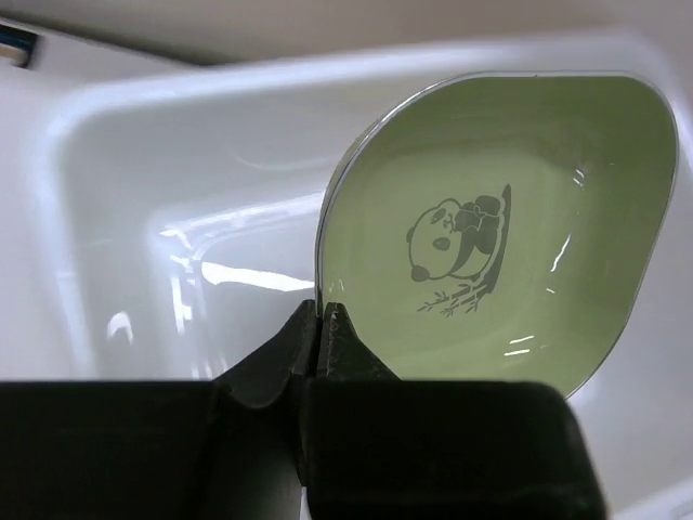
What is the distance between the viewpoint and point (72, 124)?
0.220m

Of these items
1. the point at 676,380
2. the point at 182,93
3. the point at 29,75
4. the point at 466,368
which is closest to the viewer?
the point at 466,368

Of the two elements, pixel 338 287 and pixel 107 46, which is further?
pixel 107 46

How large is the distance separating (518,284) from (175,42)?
1.174 ft

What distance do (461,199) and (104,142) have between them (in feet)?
0.631

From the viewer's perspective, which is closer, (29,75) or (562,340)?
(562,340)

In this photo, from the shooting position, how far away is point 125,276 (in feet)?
1.083

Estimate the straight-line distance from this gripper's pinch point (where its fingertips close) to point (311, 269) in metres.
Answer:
0.230

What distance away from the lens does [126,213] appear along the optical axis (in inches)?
11.55

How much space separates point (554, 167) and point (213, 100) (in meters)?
0.189

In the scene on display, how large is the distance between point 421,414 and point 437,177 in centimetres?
13.9

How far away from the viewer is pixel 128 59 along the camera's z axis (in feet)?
1.245

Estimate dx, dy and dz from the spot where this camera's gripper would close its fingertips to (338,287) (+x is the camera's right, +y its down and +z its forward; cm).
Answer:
(0.5, -0.8, 1.2)

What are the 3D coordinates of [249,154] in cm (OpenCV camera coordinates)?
(-6.6, -8.2, 31.7)

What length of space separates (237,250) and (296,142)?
0.358ft

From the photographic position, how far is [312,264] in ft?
1.244

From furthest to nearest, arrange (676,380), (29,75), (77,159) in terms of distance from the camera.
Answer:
(29,75), (676,380), (77,159)

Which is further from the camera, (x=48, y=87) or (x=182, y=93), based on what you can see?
(x=48, y=87)

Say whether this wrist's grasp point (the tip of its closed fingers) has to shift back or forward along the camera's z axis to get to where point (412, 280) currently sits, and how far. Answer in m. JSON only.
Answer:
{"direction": "forward", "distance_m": 0.024}

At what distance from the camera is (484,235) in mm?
174

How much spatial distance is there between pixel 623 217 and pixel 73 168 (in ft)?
0.863

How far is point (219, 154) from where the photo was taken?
0.305 metres

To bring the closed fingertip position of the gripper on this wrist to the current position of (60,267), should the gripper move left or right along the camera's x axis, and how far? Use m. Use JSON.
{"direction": "left", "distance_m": 0.130}

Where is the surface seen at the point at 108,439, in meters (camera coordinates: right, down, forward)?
(-0.017, 0.013, 0.032)

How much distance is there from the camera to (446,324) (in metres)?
0.185

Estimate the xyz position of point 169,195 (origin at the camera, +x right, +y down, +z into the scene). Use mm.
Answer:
(-131, -53, 328)

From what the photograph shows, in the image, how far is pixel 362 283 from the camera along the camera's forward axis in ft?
0.544
